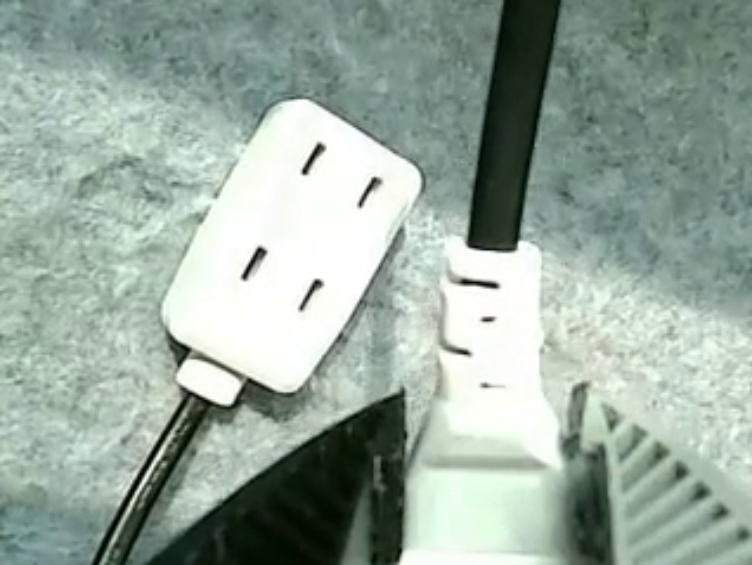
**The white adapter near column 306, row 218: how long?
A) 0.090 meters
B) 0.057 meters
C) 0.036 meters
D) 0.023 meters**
B

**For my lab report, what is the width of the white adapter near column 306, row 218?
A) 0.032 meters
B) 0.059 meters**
A

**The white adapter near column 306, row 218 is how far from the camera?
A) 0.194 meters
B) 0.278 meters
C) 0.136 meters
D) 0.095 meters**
A

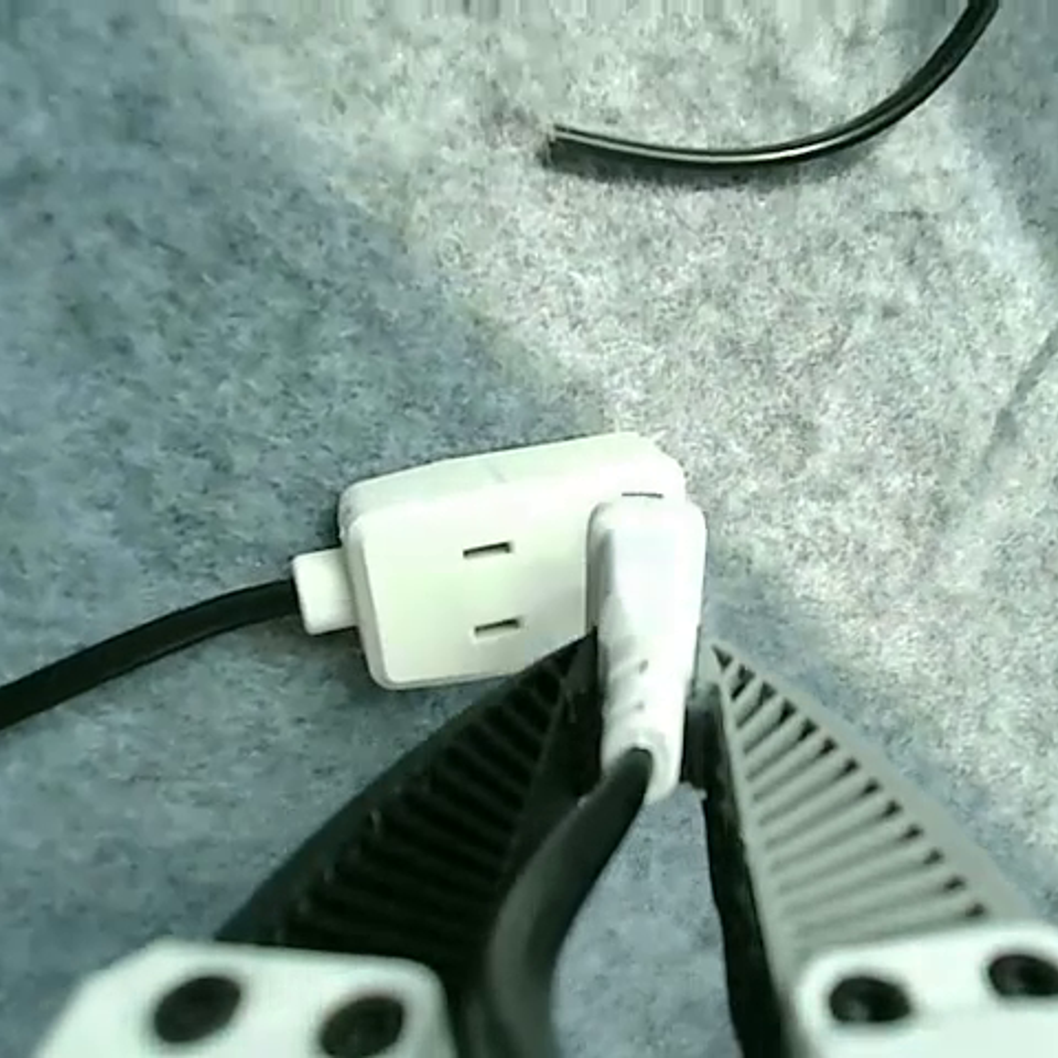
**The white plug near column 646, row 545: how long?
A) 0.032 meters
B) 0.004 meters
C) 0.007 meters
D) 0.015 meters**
A

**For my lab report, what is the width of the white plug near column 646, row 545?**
0.012 meters

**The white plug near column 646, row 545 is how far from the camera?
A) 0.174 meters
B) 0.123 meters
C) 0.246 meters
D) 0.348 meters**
B

